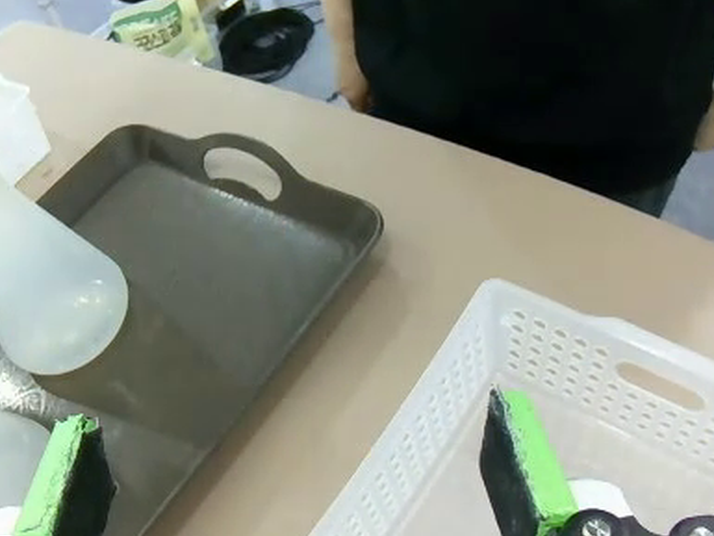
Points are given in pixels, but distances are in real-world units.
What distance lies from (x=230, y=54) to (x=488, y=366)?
2050mm

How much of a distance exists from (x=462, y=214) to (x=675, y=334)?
0.566 feet

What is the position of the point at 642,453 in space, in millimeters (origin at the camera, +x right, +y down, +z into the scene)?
(163, 103, 348)

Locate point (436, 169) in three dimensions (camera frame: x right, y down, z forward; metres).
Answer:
(0.061, -0.075, 0.507)

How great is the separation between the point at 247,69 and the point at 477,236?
6.101 ft

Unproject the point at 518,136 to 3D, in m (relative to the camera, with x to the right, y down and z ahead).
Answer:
(0.143, -0.115, 0.574)

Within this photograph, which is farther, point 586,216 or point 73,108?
point 73,108

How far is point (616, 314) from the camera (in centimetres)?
40.8

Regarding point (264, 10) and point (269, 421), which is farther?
point (264, 10)

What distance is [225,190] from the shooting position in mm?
528

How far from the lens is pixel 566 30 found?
1.565 feet

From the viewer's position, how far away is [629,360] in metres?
0.32

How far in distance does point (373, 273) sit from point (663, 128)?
0.30m

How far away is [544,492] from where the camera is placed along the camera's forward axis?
106mm

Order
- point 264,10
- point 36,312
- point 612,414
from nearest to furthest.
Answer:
1. point 612,414
2. point 36,312
3. point 264,10

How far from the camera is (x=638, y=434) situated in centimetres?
34.9

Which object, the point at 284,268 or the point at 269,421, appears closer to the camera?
the point at 269,421

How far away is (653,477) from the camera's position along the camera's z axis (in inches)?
13.35

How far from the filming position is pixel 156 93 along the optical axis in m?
0.64

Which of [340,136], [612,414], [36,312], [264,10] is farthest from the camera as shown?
[264,10]

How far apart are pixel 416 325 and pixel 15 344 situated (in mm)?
268

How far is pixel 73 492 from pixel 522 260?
37.5 cm

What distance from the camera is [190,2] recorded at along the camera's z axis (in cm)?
192.3
